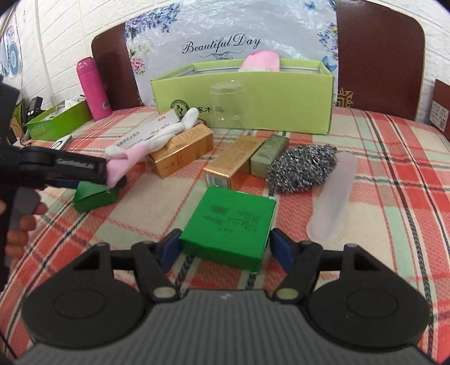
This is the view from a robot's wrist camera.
Give me the longest visible dimension of the brown box at (188, 146). Give it in metres.
=> 0.084 m.
How wide is the brown box at (188, 146), so I know how far to open the claw in metres?
=> 0.038 m.
As seen in the photo, which lies farther from the camera: the brown headboard at (366, 89) or the pink bottle at (86, 67)?
=> The pink bottle.
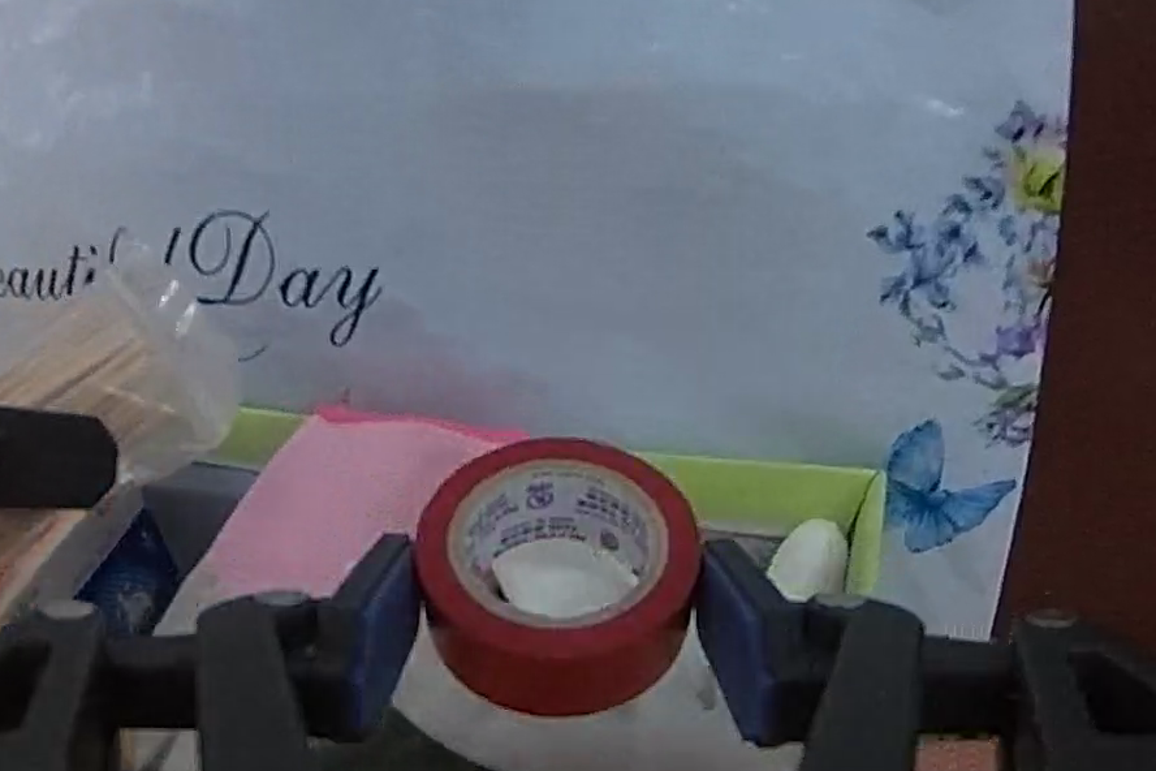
How wide is the red tape roll at (583, 491), so I know how far to open the claw in metres?
=> 0.037 m.
